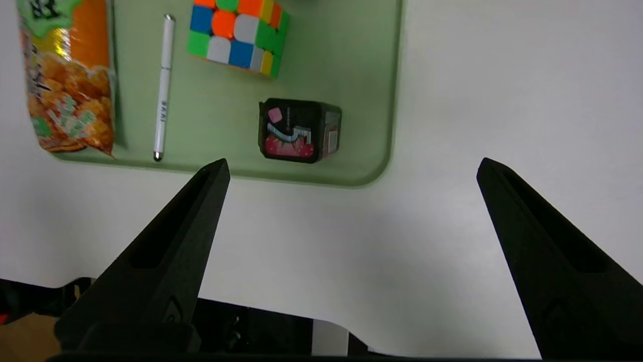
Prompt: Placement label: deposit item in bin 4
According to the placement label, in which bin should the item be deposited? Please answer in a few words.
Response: Bin 4

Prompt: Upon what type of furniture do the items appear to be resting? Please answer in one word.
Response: Table

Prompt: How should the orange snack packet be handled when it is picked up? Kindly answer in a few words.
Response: Gently, without crushing the contents.

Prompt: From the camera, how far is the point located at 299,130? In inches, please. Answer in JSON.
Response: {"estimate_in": 8.8}

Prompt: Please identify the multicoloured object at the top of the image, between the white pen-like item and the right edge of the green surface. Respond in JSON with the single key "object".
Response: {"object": "puzzle cube"}

